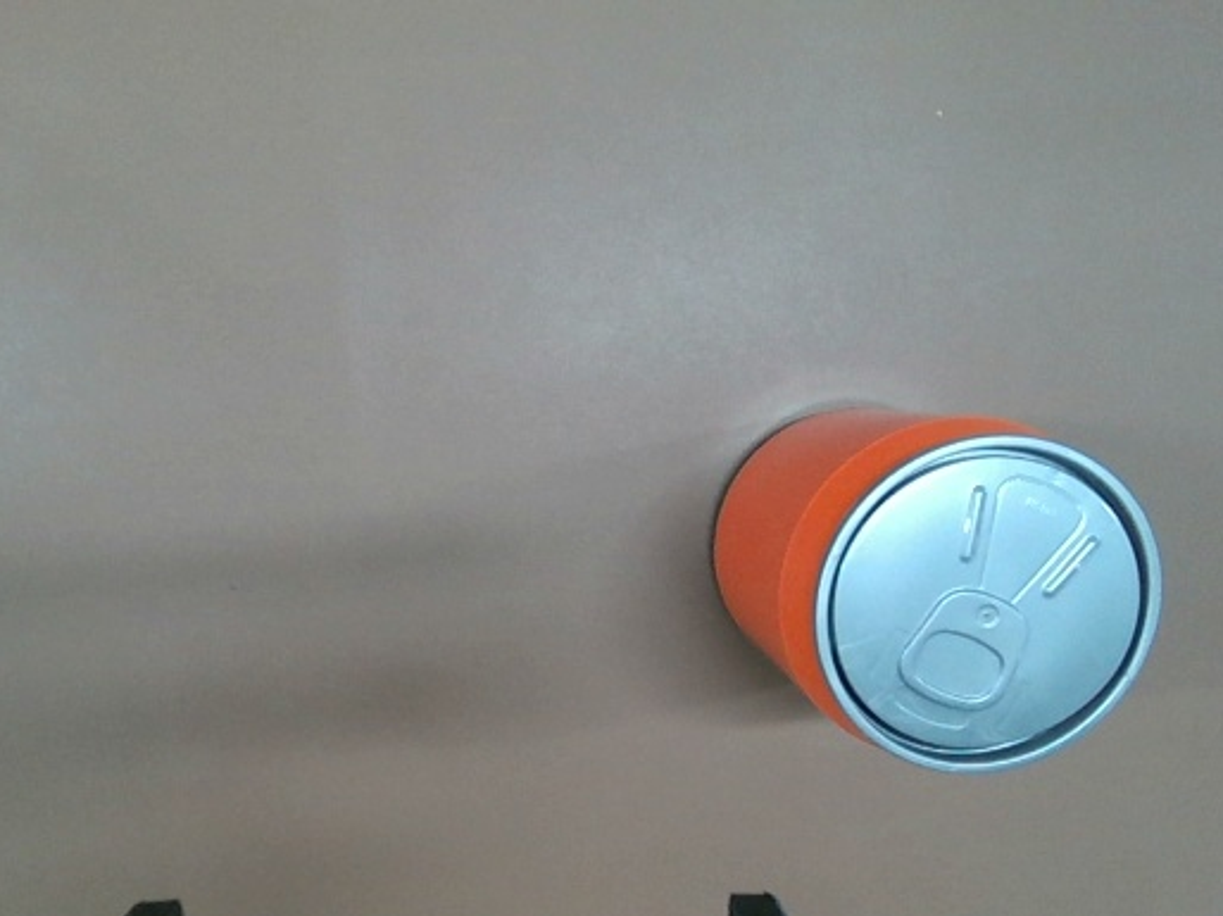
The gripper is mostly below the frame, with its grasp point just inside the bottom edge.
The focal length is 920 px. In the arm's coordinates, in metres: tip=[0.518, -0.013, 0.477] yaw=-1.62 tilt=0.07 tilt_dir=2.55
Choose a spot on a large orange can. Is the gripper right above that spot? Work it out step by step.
Large orange can: pixel (931, 581)
Where the gripper would land: (524, 536)
Gap right in the image: about 0.201 m
Gap up in the image: about 0.005 m (measured in the arm's xy plane; from this camera angle, the point appears below the landing spot)
Image right, in the arm's axes = (cos(yaw), sin(yaw)) = (cos(-1.62), sin(-1.62)) = (-0.049, -0.999)
Image up, in the arm's axes = (-sin(yaw), cos(yaw)) = (0.999, -0.049)
Move = gap right * image right + gap up * image up = 0.201 * (-0.049, -0.999) + 0.005 * (0.999, -0.049) = (-0.005, -0.201) m
Target = tip + move = (0.518, -0.013) + (-0.005, -0.201) = (0.513, -0.214) m
Distance to move = sqrt((-0.005)^2 + (-0.201)^2) = 0.201 m
Lined up (within 0.02 m)? 0.201 >= 0.02, so no
